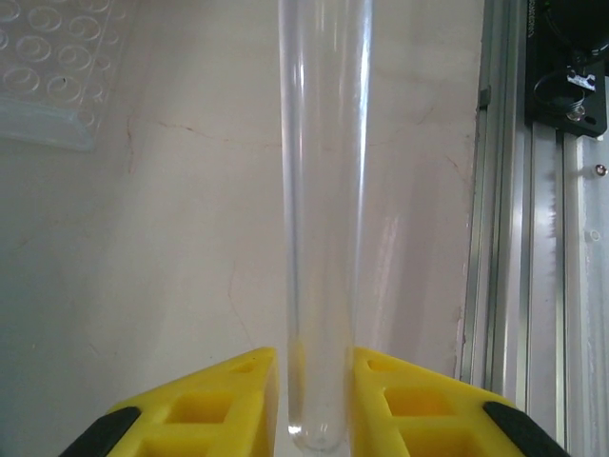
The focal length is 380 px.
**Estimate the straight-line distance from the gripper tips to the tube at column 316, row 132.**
159 mm

